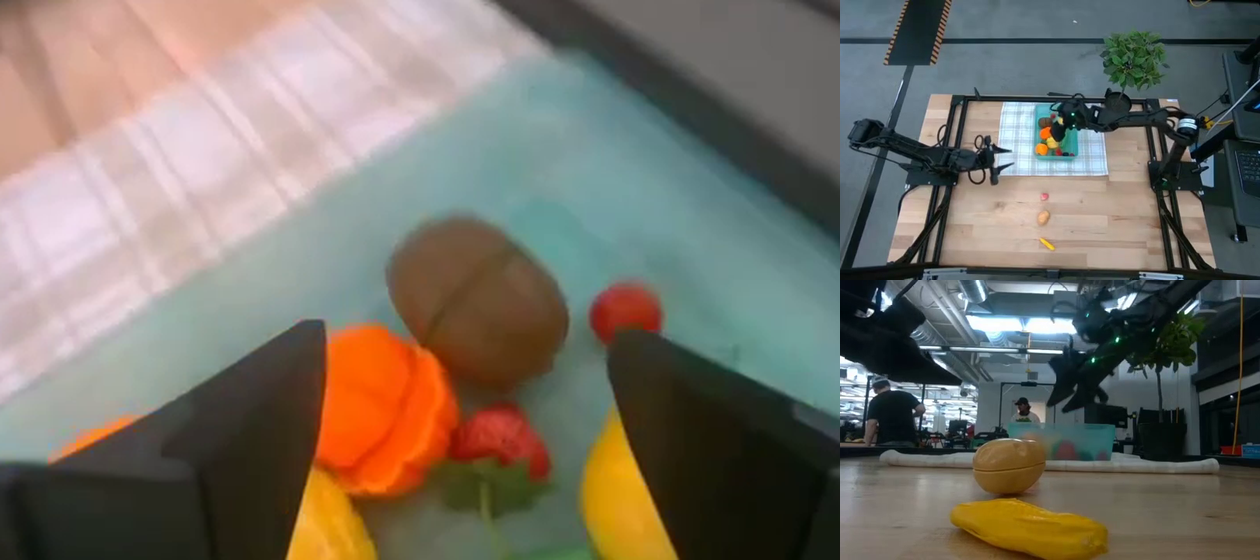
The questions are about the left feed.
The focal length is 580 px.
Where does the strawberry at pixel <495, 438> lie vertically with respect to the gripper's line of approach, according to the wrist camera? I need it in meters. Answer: Down 0.064 meters.
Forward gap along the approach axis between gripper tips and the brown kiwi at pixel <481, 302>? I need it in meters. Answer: About 0.068 meters.
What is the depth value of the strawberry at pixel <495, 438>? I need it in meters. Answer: About 0.186 meters.
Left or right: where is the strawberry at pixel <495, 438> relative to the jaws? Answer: Right.
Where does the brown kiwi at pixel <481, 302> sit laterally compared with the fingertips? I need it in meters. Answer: Right 0.010 meters.
